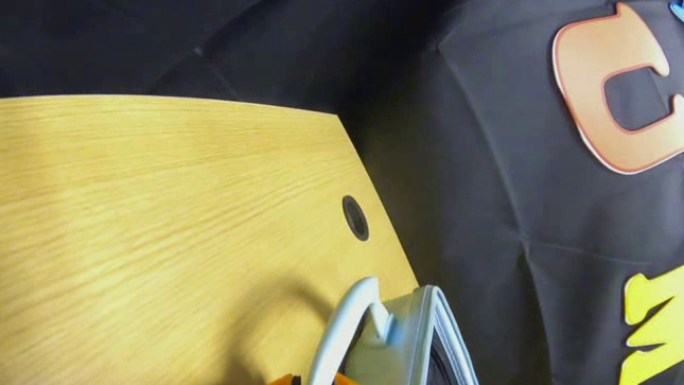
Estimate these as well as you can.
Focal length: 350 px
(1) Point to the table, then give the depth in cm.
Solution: (68, 219), 8 cm
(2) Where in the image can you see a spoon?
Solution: I'd need a view that shows the spoon, and this one doesn't.
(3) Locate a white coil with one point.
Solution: I don't see any white coil in this image.
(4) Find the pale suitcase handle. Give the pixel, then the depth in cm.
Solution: (346, 314), 14 cm
